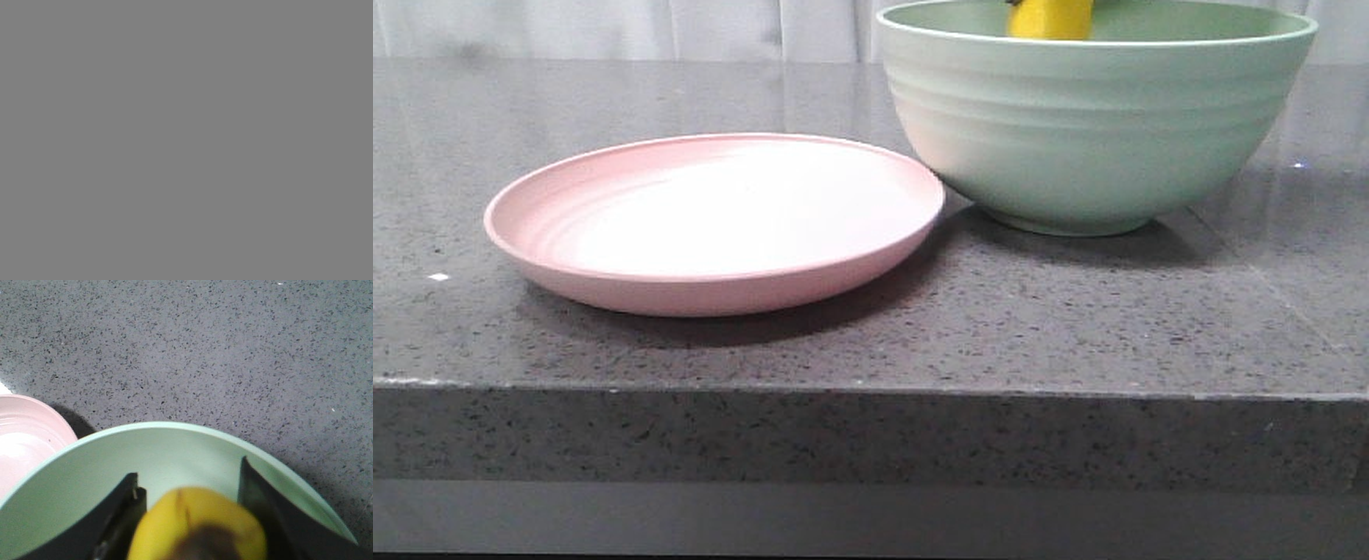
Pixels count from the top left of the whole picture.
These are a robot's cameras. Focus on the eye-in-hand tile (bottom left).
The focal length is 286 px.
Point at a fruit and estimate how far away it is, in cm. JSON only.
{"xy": [198, 525], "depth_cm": 7.7}
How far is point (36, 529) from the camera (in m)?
0.168
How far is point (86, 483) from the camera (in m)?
0.177
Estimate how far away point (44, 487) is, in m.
0.159
